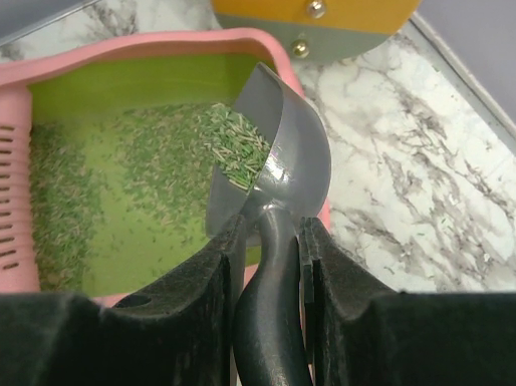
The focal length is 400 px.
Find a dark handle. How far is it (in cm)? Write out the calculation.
Position in the image: (266, 333)
Edges: (234, 317), (299, 309)
Size in the image = √((299 − 234)² + (317 − 309)²) = 65 px
Physical size ≈ 1.7 cm
Depth = focal length × physical size ÷ size in the image = 400 × 1.7 ÷ 65 = 10.5 cm
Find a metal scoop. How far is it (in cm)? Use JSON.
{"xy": [288, 191], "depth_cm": 15.9}
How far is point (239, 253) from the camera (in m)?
0.12
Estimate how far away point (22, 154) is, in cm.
38.1
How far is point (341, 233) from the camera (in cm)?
49.5
